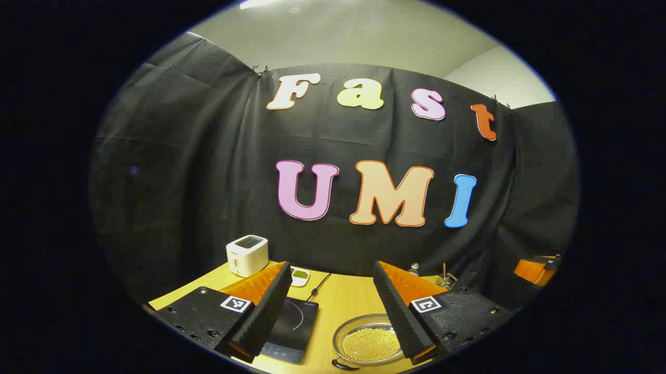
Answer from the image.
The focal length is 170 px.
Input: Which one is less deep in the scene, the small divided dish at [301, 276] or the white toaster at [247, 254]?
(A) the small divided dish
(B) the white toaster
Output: (B) the white toaster
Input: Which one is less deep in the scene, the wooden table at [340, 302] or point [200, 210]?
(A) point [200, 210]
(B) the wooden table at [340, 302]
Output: (B) the wooden table at [340, 302]
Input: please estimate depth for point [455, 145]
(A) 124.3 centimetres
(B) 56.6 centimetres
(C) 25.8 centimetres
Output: (B) 56.6 centimetres
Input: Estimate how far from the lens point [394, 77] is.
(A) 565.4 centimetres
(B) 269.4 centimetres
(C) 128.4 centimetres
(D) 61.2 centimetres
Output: (D) 61.2 centimetres
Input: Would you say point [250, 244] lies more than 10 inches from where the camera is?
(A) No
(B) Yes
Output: (B) Yes
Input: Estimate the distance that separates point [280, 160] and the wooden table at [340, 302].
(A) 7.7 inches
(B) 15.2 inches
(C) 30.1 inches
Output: (C) 30.1 inches
